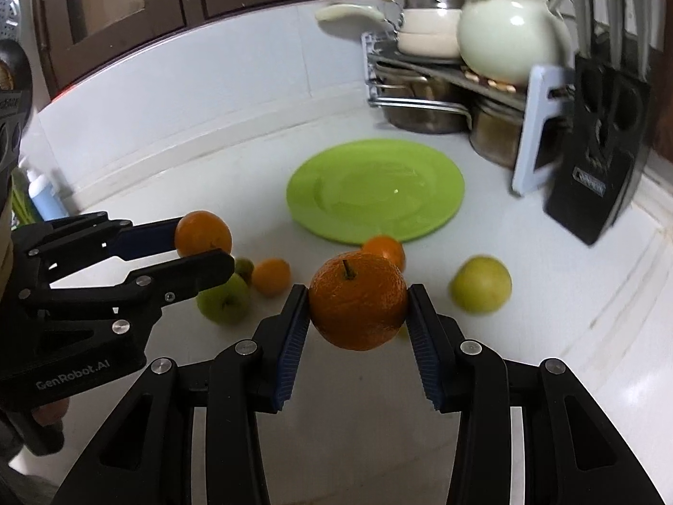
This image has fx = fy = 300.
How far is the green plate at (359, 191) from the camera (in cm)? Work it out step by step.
Actual size ≈ 21.8 cm
Edges: (286, 197), (464, 184)
Size in the image = √((464 − 286)² + (197 − 184)²) = 178 px
Distance from the camera = focal length × actual size ÷ size in the image = 300 × 21.8 ÷ 178 = 36.7 cm
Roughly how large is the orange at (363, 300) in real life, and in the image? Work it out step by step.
Actual size ≈ 3.7 cm
Edges: (309, 305), (407, 297)
Size in the image = √((407 − 309)² + (305 − 297)²) = 98 px
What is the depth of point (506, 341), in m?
0.204
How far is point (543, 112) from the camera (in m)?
0.262
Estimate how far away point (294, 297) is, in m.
0.107
